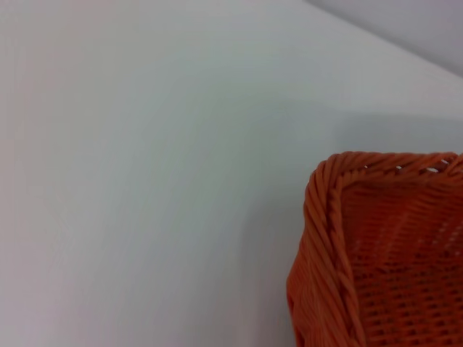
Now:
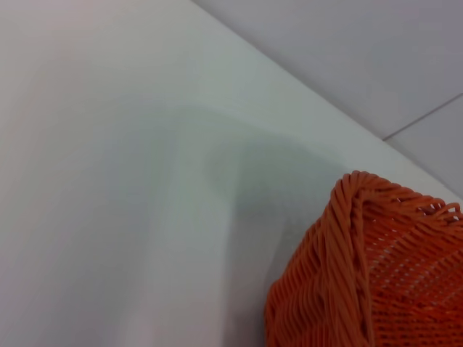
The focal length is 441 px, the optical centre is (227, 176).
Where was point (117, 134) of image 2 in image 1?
[307, 160]
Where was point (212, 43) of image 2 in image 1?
[370, 62]
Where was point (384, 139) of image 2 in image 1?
out of view
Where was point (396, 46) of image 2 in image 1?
out of view
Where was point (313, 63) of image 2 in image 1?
out of view
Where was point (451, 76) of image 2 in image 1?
out of view
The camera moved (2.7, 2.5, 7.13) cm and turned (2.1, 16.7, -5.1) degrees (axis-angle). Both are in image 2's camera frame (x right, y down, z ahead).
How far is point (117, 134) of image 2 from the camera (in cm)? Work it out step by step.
Same point in image 1: (307, 160)
Lens distortion: small
Without the rotation = (307, 160) rotated by (-2.1, -16.7, 5.1) degrees = (178, 178)
Disparity in x = 178 - 117 = 61 px
Pixels from centre = 178 - 227 = -49 px
Depth = (focal length × move right - pixels from centre × move ahead) / disparity = (441 × 2.7 - (-49) × 7.13) / 61 = (1190.7 - (-349.37)) / 61 = 1540.07 / 61 = 25.2 cm
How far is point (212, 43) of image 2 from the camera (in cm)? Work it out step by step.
Same point in image 1: (370, 62)
Lens distortion: small
Without the rotation = (370, 62) rotated by (-2.1, -16.7, 5.1) degrees = (244, 91)
Disparity in y = 91 - 43 = 48 px
Pixels from centre = 91 - 176 = -85 px
Depth = (focal length × move down - pixels from centre × move ahead) / disparity = (441 × 2.5 - (-85) × 7.13) / 48 = (1102.5 - (-606.05)) / 48 = 1708.55 / 48 = 35.6 cm
